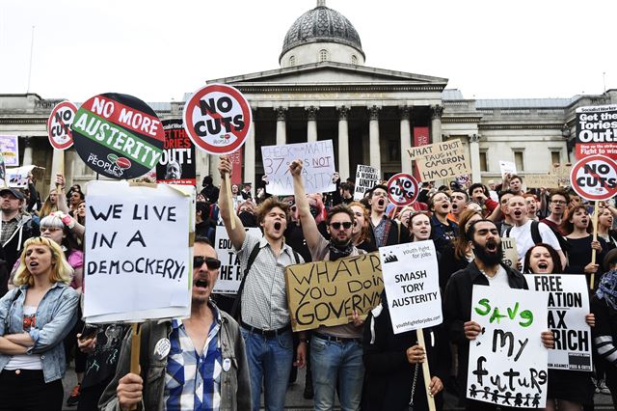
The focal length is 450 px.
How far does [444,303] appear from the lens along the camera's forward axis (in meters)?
3.73

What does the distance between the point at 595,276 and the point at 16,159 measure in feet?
43.6

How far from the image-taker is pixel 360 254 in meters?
4.19

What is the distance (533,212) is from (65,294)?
6608mm

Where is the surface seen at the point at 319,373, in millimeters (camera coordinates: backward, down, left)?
(-3771, 1411, -93)

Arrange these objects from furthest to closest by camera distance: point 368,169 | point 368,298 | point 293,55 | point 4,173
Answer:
point 293,55
point 368,169
point 4,173
point 368,298

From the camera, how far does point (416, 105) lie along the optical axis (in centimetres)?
3397

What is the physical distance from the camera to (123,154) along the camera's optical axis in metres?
3.74

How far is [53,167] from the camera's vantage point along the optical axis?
123 ft

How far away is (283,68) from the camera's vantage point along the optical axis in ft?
111

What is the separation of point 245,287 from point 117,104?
6.36 ft

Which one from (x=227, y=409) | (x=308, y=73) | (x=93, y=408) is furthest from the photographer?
(x=308, y=73)

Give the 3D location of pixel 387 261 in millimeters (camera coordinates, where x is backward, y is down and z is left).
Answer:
(-3596, 451, -628)

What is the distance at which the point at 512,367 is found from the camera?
3381mm

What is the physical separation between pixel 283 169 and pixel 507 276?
11.2ft

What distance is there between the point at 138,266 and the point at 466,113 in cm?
4080

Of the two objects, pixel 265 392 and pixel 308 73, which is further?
pixel 308 73

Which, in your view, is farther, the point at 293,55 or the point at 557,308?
the point at 293,55

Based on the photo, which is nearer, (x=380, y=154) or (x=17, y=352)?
(x=17, y=352)

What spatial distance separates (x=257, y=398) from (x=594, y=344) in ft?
9.67

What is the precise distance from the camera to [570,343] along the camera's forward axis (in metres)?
3.73

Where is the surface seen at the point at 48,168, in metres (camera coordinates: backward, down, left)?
(-41.00, -3.39, 23.70)

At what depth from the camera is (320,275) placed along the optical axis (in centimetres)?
400
